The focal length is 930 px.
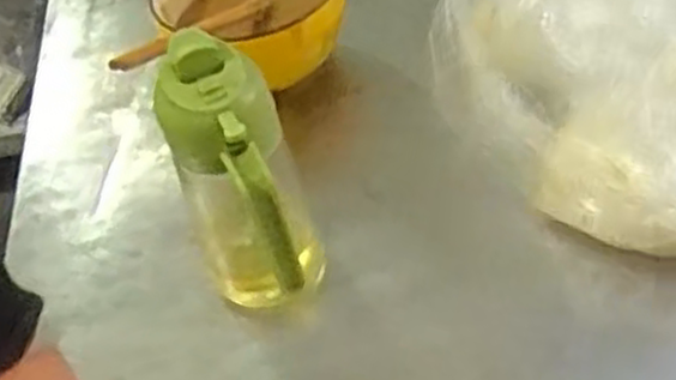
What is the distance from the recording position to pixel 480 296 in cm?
58.5

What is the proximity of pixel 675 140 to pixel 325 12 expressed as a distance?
269 mm

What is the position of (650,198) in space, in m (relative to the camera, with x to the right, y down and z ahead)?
(0.188, 0.005, 0.547)

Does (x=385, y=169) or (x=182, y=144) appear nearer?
(x=182, y=144)

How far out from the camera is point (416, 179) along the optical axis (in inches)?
26.46

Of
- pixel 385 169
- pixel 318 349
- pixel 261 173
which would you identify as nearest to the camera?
pixel 261 173

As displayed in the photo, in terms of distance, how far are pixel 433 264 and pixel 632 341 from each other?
0.135 metres

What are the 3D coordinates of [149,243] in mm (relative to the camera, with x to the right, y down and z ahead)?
(-129, 37, 655)

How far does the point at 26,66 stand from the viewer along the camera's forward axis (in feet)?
5.731

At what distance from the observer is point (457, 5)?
2.351ft

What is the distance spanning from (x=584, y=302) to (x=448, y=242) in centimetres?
9.9

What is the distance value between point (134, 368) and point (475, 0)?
1.218 feet

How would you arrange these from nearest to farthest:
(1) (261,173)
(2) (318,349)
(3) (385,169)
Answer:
1. (1) (261,173)
2. (2) (318,349)
3. (3) (385,169)

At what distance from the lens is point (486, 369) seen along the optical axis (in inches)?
21.76

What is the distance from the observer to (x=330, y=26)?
0.692 meters

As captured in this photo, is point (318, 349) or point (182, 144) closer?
point (182, 144)

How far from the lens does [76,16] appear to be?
2.914 ft

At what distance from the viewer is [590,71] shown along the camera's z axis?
23.31 inches

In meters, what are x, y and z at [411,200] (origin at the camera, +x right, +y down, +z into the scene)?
(0.053, 0.008, 0.661)

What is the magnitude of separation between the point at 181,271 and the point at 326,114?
18.1cm

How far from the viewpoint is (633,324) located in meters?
0.556

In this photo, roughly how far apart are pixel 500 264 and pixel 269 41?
242mm

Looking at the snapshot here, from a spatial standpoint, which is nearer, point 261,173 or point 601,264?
point 261,173
